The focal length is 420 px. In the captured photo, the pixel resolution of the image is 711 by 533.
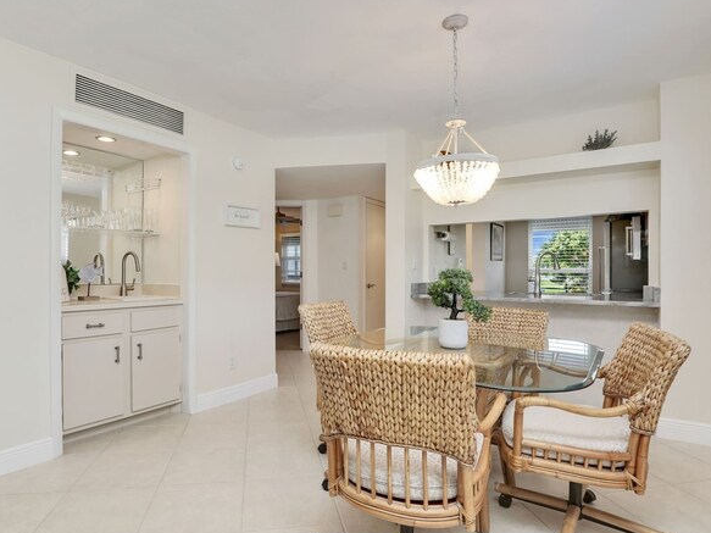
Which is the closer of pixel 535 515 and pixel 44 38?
pixel 535 515

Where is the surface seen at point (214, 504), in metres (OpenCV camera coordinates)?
(-0.68, 1.15, 2.05)

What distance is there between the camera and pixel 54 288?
260cm

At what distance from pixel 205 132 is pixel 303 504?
287cm

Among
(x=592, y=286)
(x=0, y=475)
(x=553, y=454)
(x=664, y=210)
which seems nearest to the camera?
(x=553, y=454)

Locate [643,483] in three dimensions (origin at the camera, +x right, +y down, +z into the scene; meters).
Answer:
(1.04, 0.78, 1.48)

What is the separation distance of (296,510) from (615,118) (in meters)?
3.47

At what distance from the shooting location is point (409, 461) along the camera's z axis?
129 cm

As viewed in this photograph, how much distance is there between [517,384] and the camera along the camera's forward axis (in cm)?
161

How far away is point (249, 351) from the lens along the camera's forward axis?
12.7ft

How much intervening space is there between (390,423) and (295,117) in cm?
289

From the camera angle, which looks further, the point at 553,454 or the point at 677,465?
the point at 677,465

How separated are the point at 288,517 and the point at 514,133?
337 centimetres

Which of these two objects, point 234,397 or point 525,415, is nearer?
point 525,415

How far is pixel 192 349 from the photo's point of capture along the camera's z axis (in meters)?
3.42

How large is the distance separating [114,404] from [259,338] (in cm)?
131

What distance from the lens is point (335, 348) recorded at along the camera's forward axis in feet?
4.26

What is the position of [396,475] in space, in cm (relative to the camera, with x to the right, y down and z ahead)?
(13, 67, 134)

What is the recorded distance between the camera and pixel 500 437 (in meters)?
1.77

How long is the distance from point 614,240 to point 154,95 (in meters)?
3.76

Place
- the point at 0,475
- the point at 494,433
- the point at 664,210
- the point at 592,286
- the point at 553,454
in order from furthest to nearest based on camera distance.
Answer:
the point at 592,286
the point at 664,210
the point at 0,475
the point at 494,433
the point at 553,454

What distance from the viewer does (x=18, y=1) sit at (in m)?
2.06

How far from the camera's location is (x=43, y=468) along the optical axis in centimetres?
243
